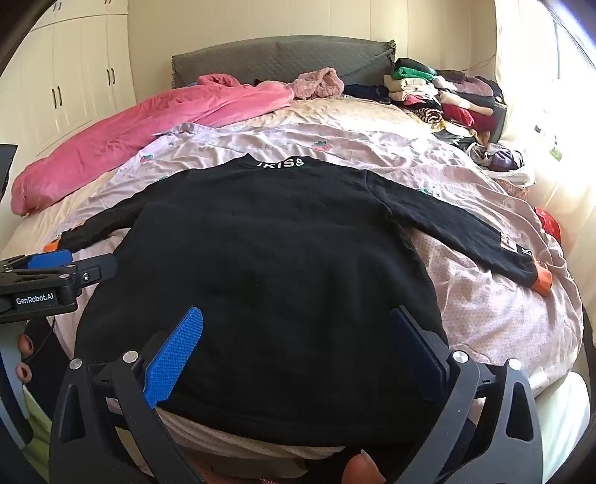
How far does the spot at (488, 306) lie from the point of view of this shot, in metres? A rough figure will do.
0.19 m.
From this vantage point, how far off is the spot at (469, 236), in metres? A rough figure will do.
0.28 m.
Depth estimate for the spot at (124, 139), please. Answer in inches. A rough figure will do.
27 in.
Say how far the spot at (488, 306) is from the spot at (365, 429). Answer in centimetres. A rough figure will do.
19 cm.
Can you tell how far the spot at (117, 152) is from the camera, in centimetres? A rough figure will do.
67 cm.
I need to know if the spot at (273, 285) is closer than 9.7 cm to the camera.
No.
